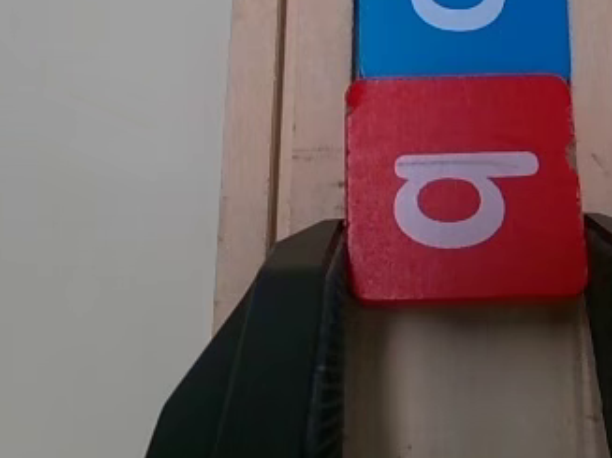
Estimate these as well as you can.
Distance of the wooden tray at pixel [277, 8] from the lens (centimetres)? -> ~11.8 cm
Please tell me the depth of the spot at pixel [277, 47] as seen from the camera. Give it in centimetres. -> ~11.8 cm
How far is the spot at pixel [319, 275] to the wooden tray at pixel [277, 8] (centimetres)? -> ~5.7 cm
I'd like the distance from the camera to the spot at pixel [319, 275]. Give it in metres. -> ~0.079 m
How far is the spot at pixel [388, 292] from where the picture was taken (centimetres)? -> ~8.9 cm
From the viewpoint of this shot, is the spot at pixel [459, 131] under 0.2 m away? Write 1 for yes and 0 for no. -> 1
